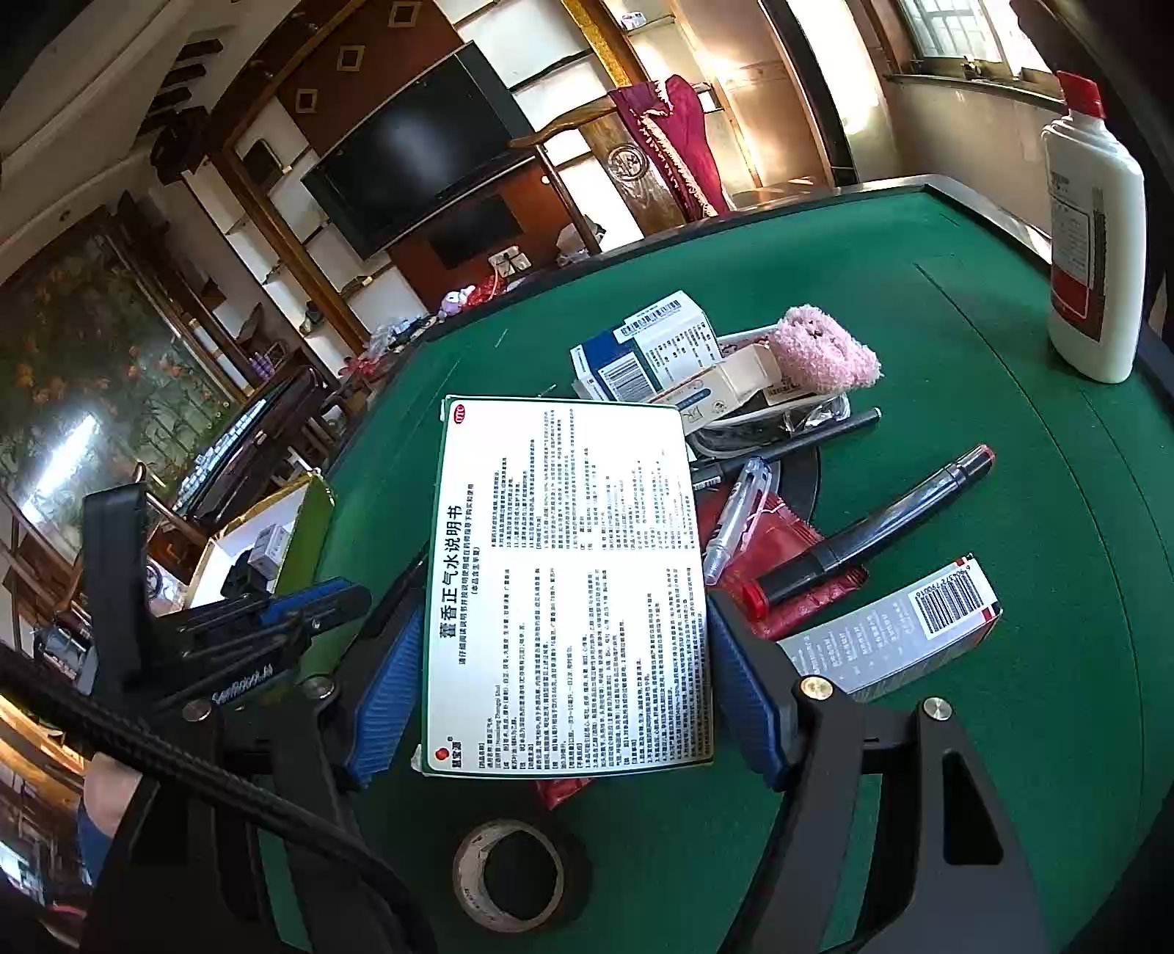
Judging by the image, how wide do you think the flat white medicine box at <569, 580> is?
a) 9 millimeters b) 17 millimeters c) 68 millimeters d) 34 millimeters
c)
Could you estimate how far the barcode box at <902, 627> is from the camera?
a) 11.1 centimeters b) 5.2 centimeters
a)
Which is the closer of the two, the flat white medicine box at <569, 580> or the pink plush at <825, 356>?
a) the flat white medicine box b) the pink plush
a)
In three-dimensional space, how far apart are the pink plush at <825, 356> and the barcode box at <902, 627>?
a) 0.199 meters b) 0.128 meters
b)
